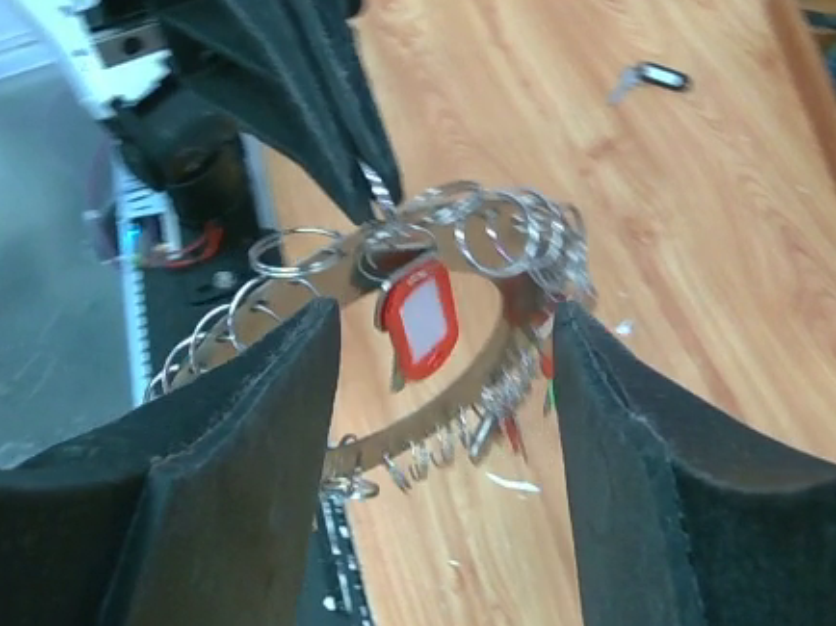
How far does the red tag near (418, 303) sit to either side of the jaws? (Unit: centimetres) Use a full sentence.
Lining my fingers up with the red tag near (418, 303) takes a sideways move of 0.7cm left.
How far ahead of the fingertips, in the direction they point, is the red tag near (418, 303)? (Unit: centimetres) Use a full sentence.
The along-axis distance from the fingertips to the red tag near (418, 303) works out to 2.2cm.
